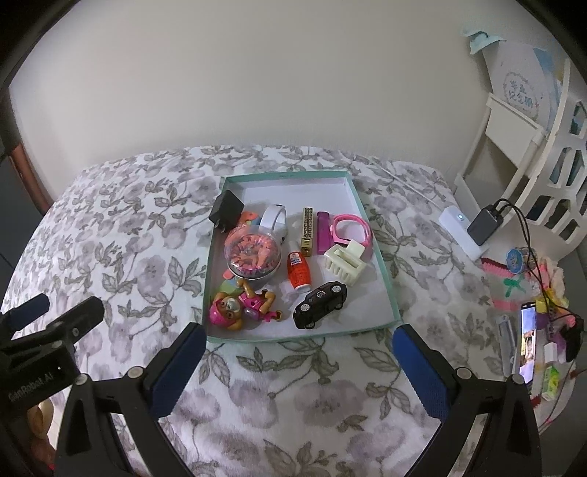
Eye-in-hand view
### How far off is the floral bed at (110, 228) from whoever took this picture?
35.2 cm

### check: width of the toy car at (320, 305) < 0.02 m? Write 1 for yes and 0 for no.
0

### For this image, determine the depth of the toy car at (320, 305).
24.7 cm

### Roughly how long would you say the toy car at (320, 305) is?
7.3 cm

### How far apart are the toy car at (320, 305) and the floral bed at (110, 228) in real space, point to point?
44.8 cm

